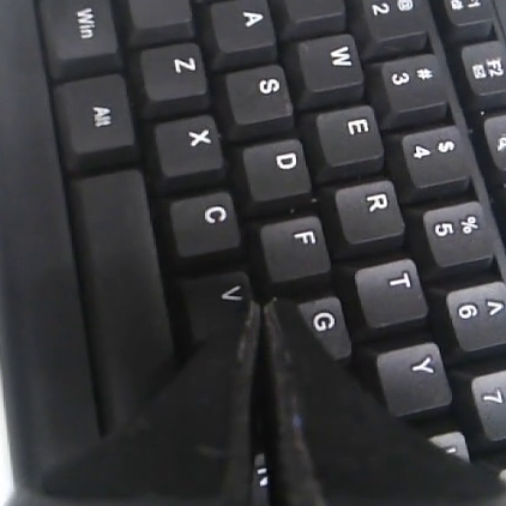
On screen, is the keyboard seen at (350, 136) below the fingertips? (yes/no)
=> No
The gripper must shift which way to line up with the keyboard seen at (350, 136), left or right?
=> Right
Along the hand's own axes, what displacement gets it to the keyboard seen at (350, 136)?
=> Right 2.2 centimeters; up 4.0 centimeters; forward 3.8 centimeters
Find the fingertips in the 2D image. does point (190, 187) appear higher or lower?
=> Higher
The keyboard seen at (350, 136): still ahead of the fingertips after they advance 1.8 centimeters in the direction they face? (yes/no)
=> Yes
